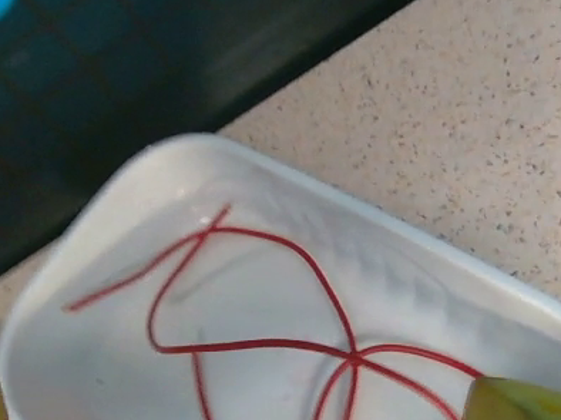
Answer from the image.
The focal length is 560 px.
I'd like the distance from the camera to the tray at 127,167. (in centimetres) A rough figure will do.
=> roughly 28 cm
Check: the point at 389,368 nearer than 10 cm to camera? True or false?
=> false
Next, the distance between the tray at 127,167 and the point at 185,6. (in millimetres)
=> roughly 94 mm
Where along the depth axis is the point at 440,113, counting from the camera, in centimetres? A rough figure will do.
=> roughly 32 cm
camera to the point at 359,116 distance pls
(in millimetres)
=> roughly 333 mm
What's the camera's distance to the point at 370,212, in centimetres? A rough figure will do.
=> roughly 23 cm
